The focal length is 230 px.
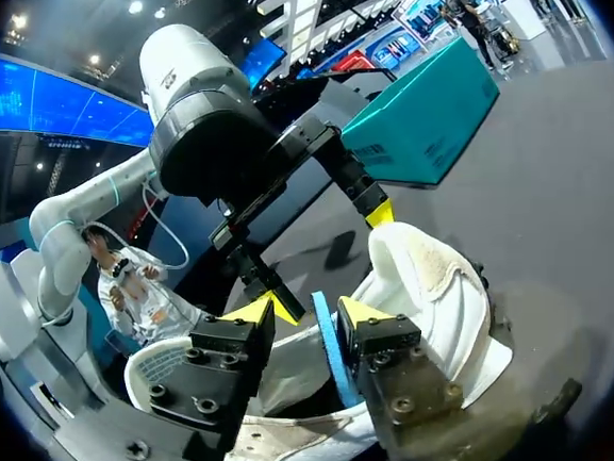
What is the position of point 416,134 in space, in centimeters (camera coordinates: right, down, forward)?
(15.6, -13.4, 27.2)

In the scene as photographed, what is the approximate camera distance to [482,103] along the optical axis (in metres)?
0.271

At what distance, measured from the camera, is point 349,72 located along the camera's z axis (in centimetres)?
227.4

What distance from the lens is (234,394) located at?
0.167 feet

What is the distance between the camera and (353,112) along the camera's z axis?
720 millimetres

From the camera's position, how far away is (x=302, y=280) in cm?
43.6

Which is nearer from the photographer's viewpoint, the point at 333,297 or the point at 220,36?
the point at 333,297

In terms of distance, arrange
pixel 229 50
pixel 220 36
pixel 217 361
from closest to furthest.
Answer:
1. pixel 217 361
2. pixel 220 36
3. pixel 229 50

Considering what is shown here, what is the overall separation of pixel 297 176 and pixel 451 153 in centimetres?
231.5

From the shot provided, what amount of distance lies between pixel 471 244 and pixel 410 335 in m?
0.163

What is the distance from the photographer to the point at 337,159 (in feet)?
0.474

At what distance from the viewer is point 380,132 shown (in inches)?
12.39

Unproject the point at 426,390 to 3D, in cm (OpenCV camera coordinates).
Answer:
(3.6, 4.9, 4.9)

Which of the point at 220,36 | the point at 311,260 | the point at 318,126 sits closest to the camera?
the point at 318,126

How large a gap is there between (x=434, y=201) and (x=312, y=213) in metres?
0.534

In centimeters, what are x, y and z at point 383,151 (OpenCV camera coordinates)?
(13.4, -13.6, 36.2)

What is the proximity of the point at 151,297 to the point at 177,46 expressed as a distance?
137.7cm

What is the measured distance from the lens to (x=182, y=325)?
3.688 ft

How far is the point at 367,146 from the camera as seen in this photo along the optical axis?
396mm

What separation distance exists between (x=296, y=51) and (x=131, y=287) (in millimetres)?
7144

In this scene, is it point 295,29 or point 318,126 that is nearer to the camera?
point 318,126

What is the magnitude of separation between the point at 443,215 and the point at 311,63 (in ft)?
23.401

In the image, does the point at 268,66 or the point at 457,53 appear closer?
the point at 457,53
